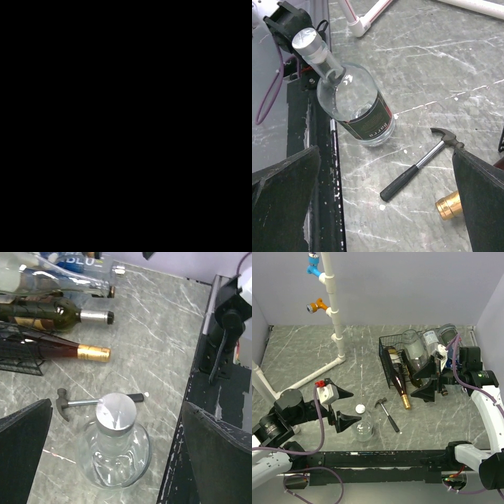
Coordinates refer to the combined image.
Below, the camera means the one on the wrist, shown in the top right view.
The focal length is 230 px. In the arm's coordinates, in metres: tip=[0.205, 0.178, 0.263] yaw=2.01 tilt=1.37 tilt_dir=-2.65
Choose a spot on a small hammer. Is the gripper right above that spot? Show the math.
Small hammer: pixel (419, 162)
Where the gripper would land: (433, 208)
Gap right in the picture ≈ -0.018 m
Gap up in the picture ≈ 0.076 m
Picture right, in the arm's axes = (cos(yaw), sin(yaw)) = (cos(2.01), sin(2.01)) = (-0.425, 0.905)
Picture up, in the arm's axes = (-sin(yaw), cos(yaw)) = (-0.905, -0.425)
Move = gap right × picture right + gap up × picture up = -0.018 × (-0.425, 0.905) + 0.076 × (-0.905, -0.425) = (-0.061, -0.049) m
New position = tip + move = (0.205, 0.178) + (-0.061, -0.049) = (0.144, 0.129) m
Distance to move = √((-0.061)² + (-0.049)²) = 0.078 m
Lined up (within 0.02 m)? 0.078 ≥ 0.02, so no
